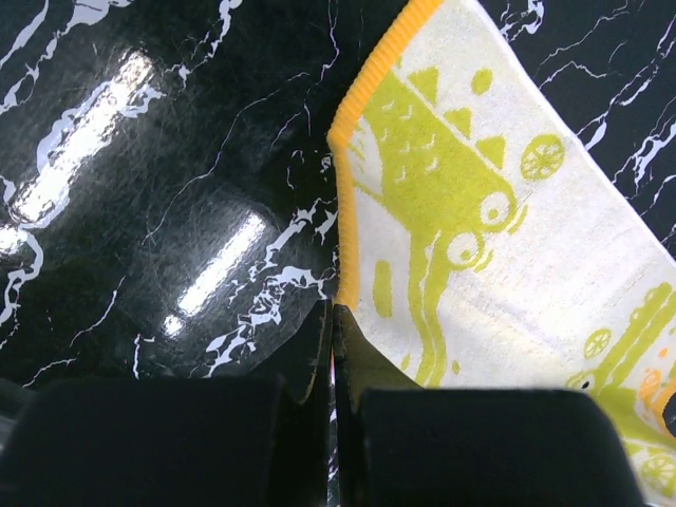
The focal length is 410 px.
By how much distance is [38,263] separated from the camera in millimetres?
218

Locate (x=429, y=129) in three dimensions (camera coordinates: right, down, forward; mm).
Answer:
(55, -79, 253)

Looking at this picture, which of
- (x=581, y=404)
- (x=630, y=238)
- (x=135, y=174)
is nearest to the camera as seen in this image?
(x=581, y=404)

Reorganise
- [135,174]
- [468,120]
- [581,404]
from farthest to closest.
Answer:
[468,120] > [135,174] > [581,404]

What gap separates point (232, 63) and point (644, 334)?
435 mm

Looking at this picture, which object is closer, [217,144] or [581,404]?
[581,404]

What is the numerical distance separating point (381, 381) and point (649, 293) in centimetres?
40.6

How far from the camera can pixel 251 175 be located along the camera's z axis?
0.767 feet

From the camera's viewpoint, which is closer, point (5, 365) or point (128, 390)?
point (128, 390)

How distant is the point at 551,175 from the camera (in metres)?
0.294

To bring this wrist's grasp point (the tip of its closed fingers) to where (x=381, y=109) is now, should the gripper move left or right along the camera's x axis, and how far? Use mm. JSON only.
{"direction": "right", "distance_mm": 27}

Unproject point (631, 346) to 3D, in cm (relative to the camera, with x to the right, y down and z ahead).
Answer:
(28.5, 8.8, 39.8)

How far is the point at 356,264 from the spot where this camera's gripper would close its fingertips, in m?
0.111

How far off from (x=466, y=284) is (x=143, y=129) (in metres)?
0.233

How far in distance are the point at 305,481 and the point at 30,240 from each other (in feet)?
0.717

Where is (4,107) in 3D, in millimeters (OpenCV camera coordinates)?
(-155, -70, 189)

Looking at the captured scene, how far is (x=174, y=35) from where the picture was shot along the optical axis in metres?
0.198

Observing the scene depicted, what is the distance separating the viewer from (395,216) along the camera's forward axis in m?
0.268

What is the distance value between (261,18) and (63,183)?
5.14 inches

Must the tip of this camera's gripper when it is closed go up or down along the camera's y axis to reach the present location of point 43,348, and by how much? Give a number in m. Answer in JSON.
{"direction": "down", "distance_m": 0.033}

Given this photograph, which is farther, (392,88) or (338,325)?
(392,88)

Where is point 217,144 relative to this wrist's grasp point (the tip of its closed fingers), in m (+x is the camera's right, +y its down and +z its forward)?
(-0.064, -0.081, 0.073)

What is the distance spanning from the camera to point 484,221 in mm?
290

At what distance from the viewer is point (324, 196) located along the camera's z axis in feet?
0.824

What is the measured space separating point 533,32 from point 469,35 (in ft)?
0.153

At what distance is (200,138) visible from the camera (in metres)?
0.218

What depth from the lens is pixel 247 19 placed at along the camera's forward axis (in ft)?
0.671
